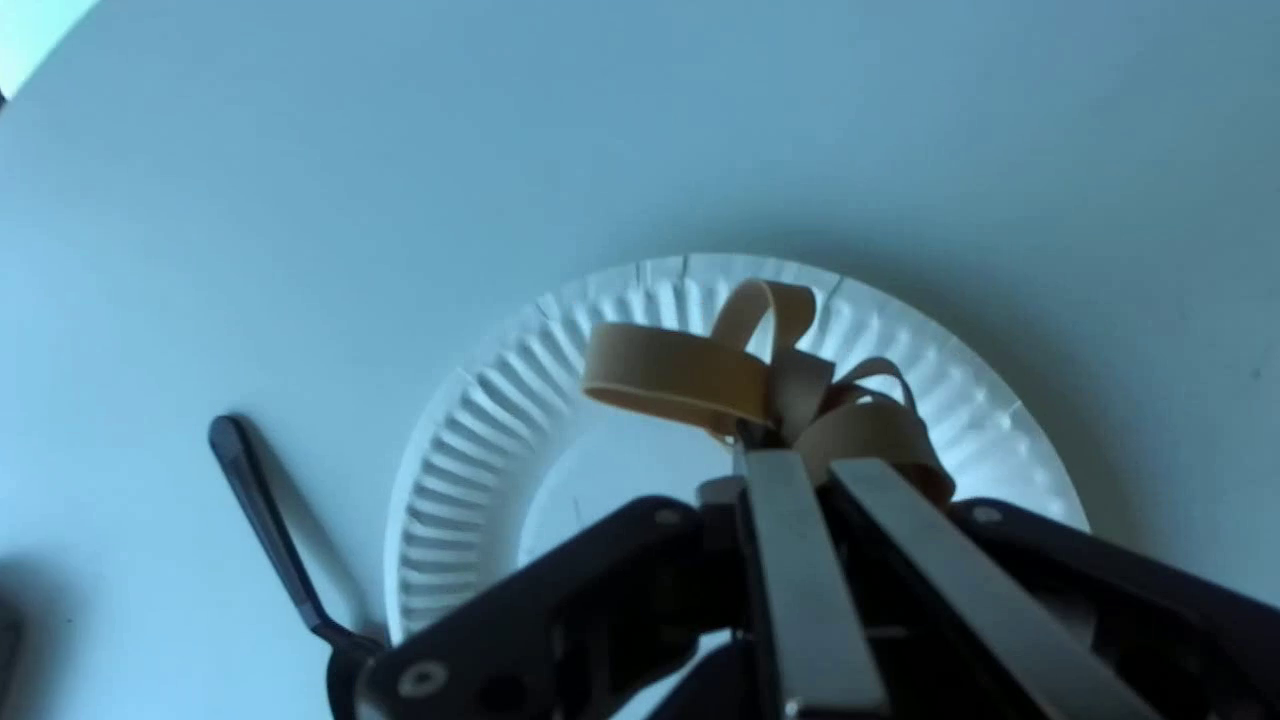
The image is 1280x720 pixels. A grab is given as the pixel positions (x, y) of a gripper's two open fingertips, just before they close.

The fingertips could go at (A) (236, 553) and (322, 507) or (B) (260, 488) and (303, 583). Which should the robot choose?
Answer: A

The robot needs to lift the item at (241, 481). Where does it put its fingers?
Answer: [[255, 559], [312, 516]]

